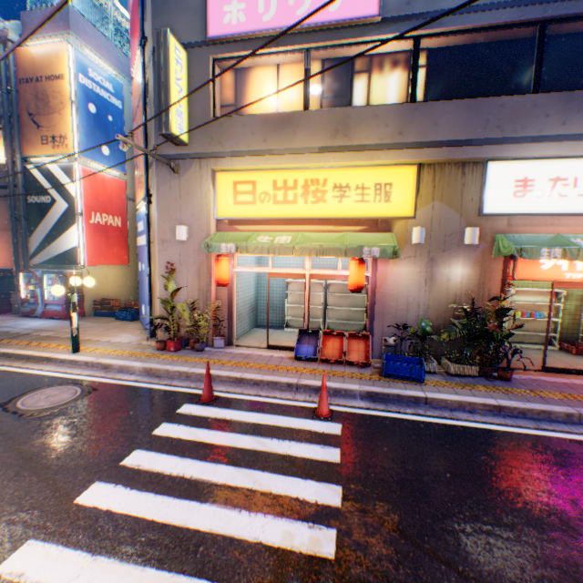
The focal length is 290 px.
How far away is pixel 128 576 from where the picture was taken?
2.76m

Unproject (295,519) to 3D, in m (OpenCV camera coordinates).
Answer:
(0.05, 2.66, 3.40)

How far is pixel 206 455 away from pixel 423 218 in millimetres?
7368

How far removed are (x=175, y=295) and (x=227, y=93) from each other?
20.7 ft

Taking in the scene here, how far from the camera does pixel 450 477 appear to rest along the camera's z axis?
412 centimetres

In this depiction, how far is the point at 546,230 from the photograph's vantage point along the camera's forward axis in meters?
7.27

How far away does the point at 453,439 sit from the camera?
501 cm

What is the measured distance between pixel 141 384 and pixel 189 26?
32.0ft

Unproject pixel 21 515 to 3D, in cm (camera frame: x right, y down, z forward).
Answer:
(-312, 259, 337)

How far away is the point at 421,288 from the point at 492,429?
3.72 metres

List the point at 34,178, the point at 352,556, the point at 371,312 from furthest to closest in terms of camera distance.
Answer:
the point at 34,178 > the point at 371,312 > the point at 352,556

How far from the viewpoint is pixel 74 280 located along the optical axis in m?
8.34

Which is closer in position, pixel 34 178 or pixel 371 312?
pixel 371 312

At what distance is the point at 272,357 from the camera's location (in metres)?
8.32

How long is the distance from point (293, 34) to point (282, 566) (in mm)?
10649

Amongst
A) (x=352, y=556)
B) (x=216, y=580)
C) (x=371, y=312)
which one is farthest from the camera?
(x=371, y=312)

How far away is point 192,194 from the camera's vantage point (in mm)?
8703

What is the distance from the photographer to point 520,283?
1021cm

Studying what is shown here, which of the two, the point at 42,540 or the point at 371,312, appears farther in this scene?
the point at 371,312

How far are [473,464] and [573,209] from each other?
6598 millimetres

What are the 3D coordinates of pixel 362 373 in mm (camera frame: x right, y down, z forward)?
(1756, 2050, 7250)

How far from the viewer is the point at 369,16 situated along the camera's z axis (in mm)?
7164

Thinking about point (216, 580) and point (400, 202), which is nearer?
point (216, 580)
